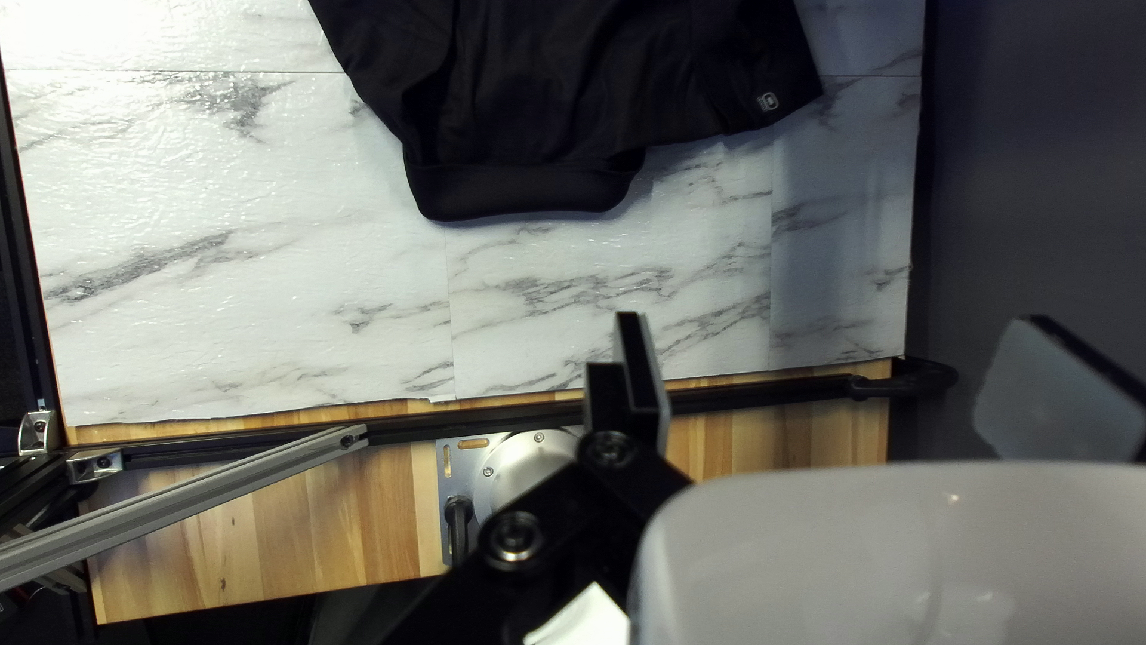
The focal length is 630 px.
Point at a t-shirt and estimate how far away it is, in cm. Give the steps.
Location: (550, 107)
Edges: (373, 110), (794, 110)
Apparent span = 794 - 373 = 421 px
Real span ≈ 36.1 cm
Depth = focal length · real span / apparent span = 630 · 36.1 / 421 = 54.0 cm
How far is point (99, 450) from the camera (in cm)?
49.4
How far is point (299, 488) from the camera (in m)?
0.548
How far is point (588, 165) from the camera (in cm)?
52.9
